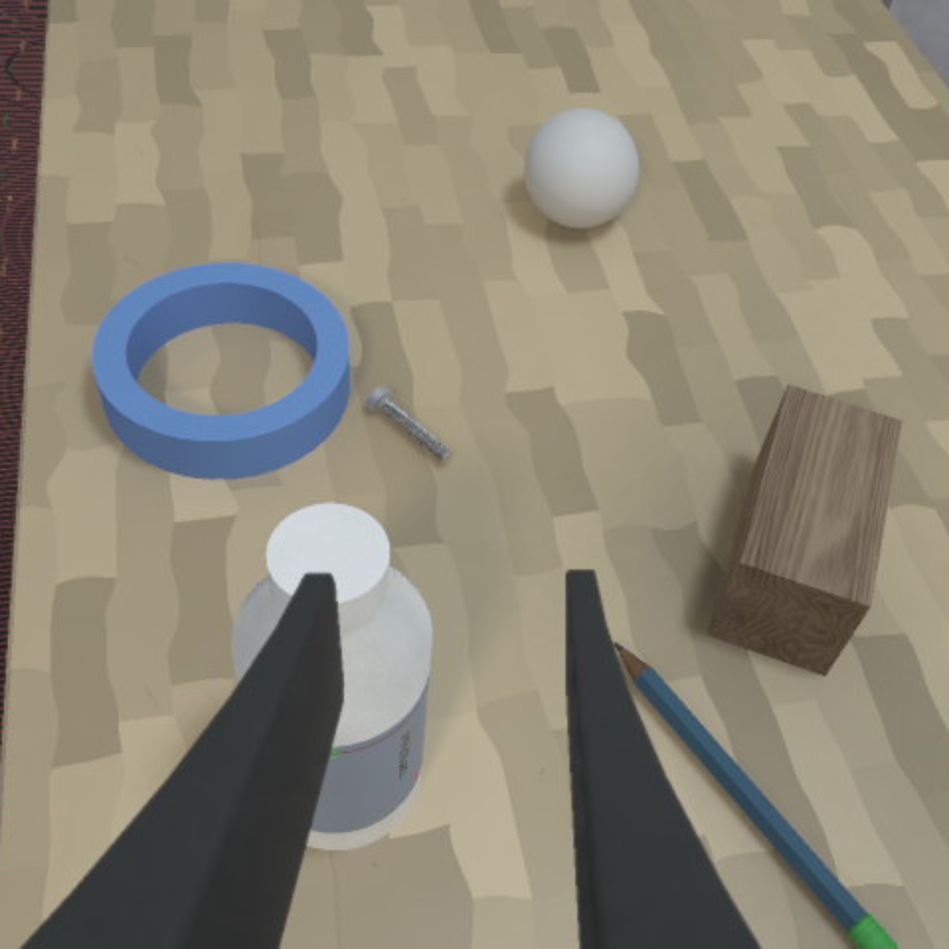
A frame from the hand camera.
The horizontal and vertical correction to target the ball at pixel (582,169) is 3.4 cm right and 0.9 cm up.
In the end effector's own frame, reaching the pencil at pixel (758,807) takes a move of 8.5 cm right, 17.4 cm down and 19.1 cm forward.
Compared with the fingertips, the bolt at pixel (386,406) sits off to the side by 5.1 cm left.
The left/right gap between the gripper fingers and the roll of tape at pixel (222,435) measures 10.9 cm left.
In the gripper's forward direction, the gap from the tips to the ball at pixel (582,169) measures 42.4 cm.
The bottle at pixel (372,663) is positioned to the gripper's left.
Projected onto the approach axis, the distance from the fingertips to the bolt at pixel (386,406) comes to 33.1 cm.
